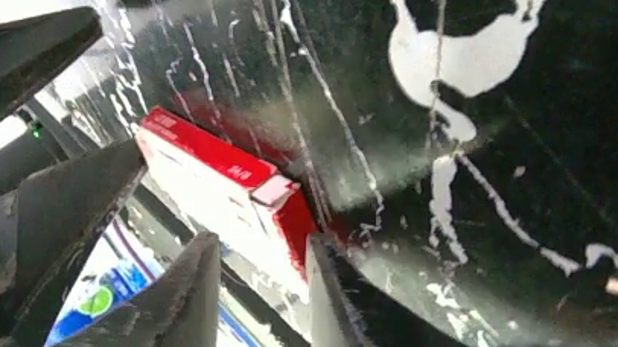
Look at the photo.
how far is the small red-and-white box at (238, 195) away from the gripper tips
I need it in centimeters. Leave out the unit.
1.8
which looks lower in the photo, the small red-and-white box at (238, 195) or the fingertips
the fingertips
